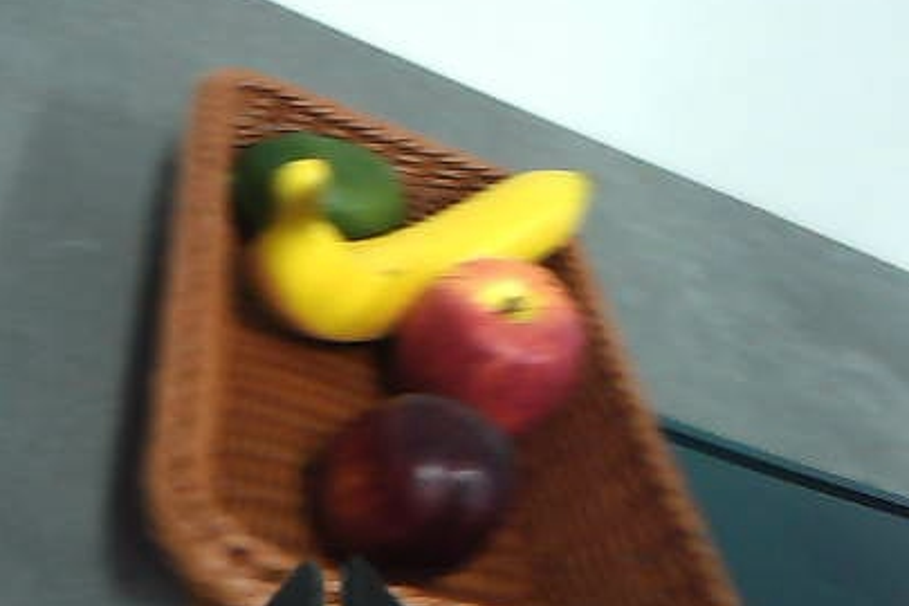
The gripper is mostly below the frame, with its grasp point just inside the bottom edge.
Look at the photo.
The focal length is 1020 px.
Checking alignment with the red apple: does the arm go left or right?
Right

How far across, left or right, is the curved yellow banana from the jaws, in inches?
0.9 inches to the right

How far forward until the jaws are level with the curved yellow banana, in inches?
Approximately 11.7 inches

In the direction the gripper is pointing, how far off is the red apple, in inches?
Approximately 9.6 inches

